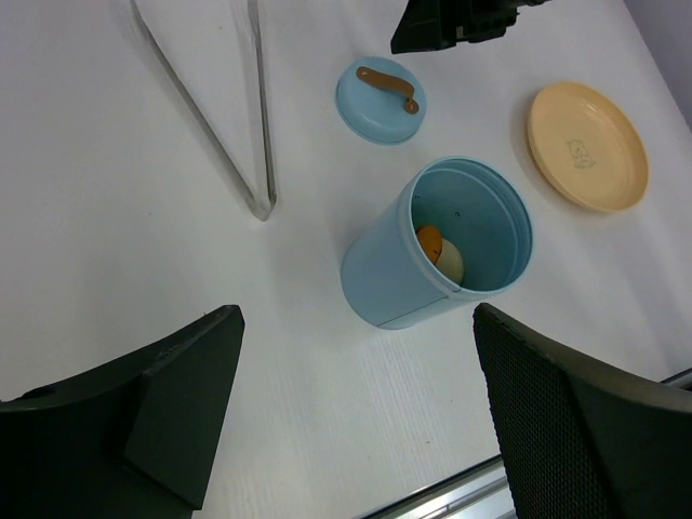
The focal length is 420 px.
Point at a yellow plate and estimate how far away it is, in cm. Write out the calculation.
Location: (587, 148)
Opposite edges: (536, 98), (639, 200)
Span in pixels = sqrt((639 - 536)^2 + (200 - 98)^2) = 145 px
Real span ≈ 19.7 cm
Distance = focal length * real span / span in pixels = 420 * 19.7 / 145 = 57.1 cm
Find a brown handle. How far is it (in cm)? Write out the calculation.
Location: (378, 80)
Opposite edges: (363, 66), (417, 104)
Span in pixels = sqrt((417 - 363)^2 + (104 - 66)^2) = 66 px
Real span ≈ 7.5 cm
Distance = focal length * real span / span in pixels = 420 * 7.5 / 66 = 47.7 cm
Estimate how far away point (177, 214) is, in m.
0.387
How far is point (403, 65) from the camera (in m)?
0.533
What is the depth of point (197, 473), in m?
0.111
